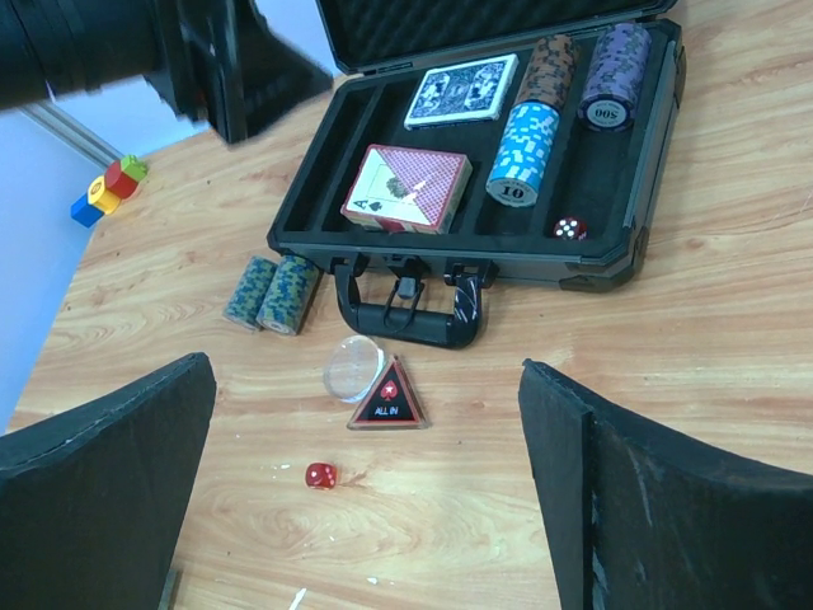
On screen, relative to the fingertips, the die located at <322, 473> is lower.
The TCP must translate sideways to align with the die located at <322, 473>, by 4 cm left.
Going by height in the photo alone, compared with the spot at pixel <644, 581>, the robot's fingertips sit higher.
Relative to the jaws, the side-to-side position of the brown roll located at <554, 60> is 13 cm right.
